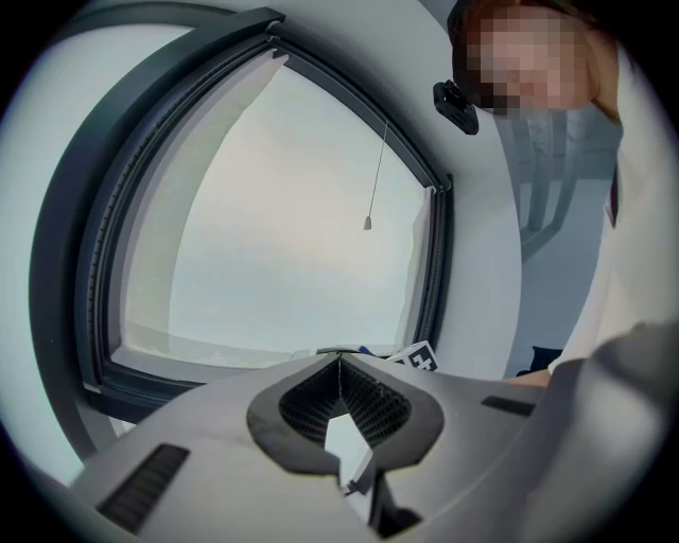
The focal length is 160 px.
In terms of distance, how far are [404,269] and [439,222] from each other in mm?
266

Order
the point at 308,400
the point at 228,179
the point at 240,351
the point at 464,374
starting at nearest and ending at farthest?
the point at 308,400, the point at 228,179, the point at 240,351, the point at 464,374

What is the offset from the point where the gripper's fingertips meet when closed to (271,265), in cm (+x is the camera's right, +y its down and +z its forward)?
(-13.5, -6.7, 17.9)

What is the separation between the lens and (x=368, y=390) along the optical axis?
0.239ft

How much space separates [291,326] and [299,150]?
15.24 inches

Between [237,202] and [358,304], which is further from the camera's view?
[358,304]

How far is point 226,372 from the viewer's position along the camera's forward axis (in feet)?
0.742

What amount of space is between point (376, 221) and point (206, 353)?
510 mm

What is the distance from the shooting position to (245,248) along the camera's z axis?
0.260 m

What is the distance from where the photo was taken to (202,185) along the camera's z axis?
204 millimetres

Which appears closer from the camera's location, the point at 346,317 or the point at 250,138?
the point at 250,138

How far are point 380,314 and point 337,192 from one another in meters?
0.369

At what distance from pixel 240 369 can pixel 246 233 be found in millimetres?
259

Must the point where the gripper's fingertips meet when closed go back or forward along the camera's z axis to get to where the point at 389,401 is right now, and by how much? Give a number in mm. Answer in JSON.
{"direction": "back", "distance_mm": 50}

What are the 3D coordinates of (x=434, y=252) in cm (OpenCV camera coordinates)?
(37.4, -7.8, 56.6)

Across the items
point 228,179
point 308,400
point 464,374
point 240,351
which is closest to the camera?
point 308,400

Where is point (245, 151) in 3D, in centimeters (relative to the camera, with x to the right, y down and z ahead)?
(-17.8, -23.5, 23.8)

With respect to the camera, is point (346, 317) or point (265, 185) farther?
point (346, 317)

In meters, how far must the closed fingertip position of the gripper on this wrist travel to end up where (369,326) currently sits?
0.368

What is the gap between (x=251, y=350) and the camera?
10.63 inches

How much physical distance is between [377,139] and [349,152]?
0.169m

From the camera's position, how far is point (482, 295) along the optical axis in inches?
17.27

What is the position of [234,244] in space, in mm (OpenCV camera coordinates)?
(-180, -50, 249)

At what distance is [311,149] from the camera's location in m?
0.317

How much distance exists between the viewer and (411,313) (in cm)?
57.4

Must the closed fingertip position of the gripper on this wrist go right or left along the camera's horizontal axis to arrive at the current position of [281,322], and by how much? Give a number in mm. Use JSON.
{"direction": "left", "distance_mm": 121}

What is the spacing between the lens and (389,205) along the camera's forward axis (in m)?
0.485
